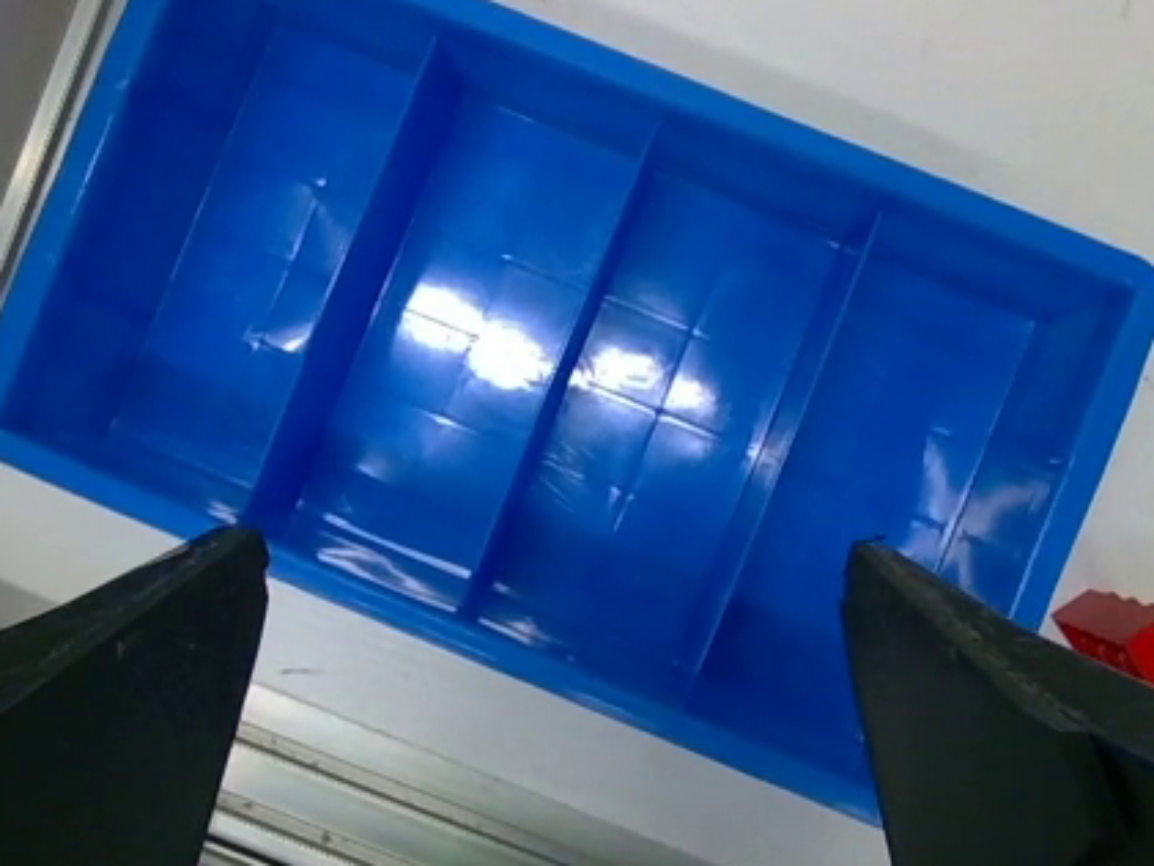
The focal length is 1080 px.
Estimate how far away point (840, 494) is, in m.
0.420
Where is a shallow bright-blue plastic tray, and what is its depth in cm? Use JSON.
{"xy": [604, 376], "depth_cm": 42.2}
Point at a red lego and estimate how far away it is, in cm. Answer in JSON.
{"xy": [1133, 637], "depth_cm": 36.1}
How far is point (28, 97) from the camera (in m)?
0.471
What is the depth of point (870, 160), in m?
0.340
